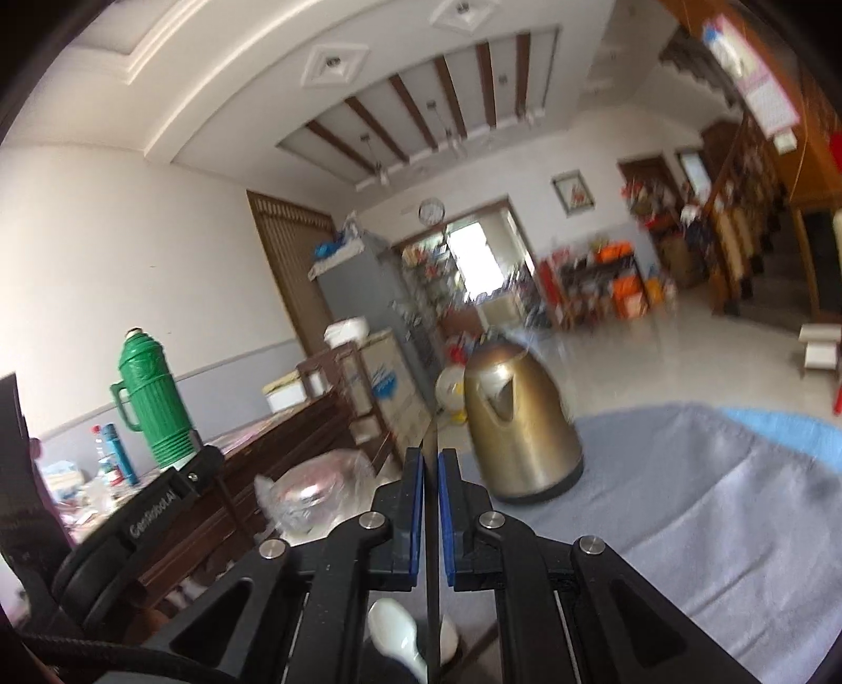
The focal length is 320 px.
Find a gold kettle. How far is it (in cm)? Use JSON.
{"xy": [519, 426], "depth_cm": 37.7}
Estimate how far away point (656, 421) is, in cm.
42.3
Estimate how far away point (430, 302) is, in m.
4.361
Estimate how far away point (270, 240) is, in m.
2.410
